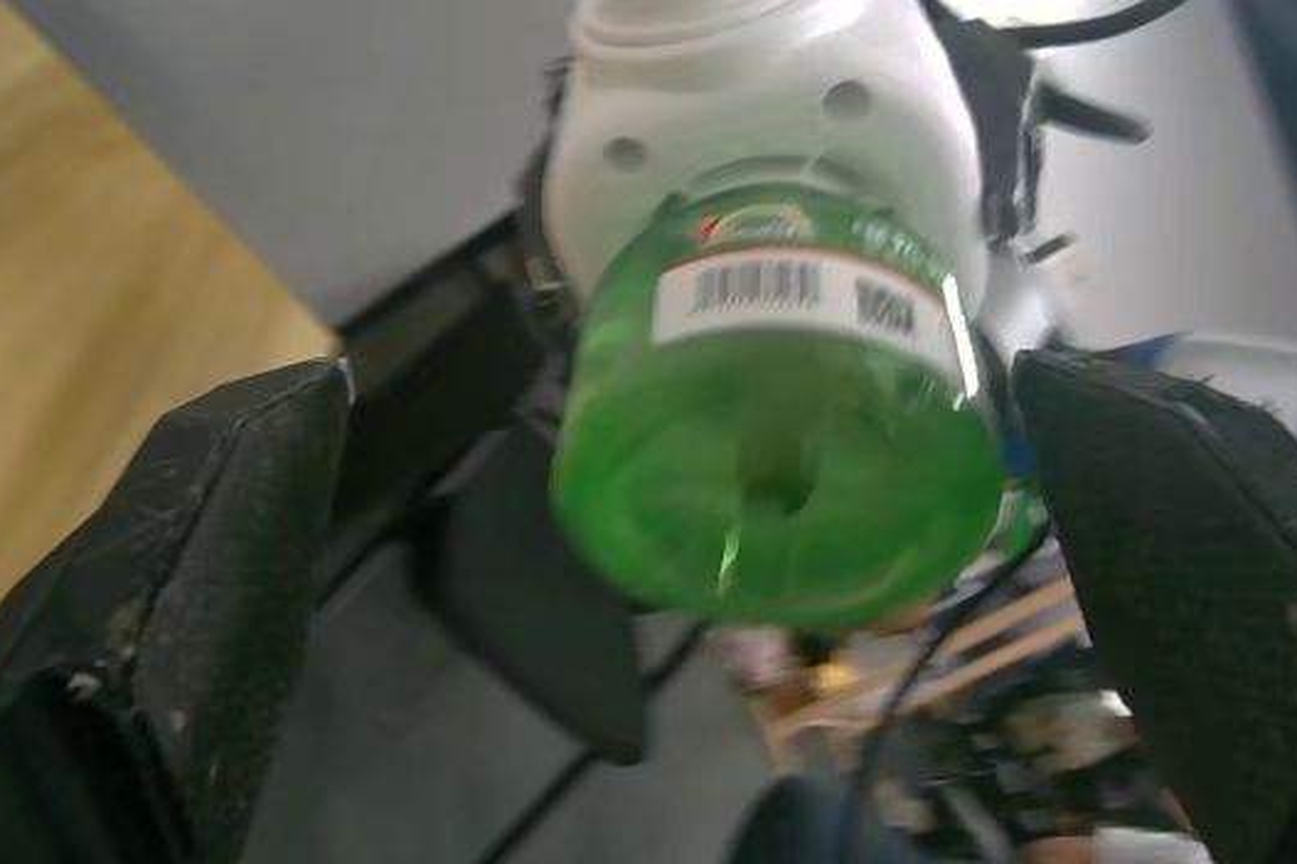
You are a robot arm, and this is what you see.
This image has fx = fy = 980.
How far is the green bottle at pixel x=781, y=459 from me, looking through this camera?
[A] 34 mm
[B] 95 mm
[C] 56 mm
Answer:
B
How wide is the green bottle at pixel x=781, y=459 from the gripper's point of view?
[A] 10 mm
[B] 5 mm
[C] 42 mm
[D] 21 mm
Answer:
C
